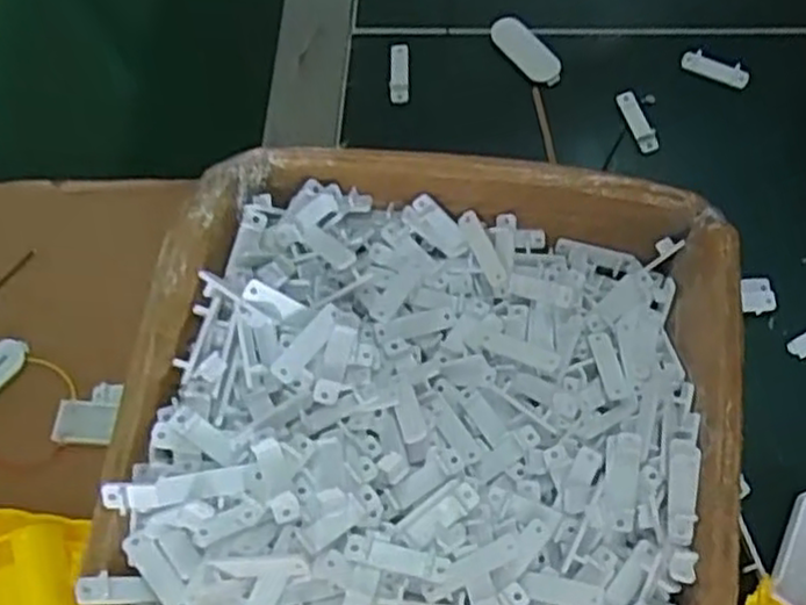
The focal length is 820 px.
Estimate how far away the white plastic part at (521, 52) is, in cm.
45.0
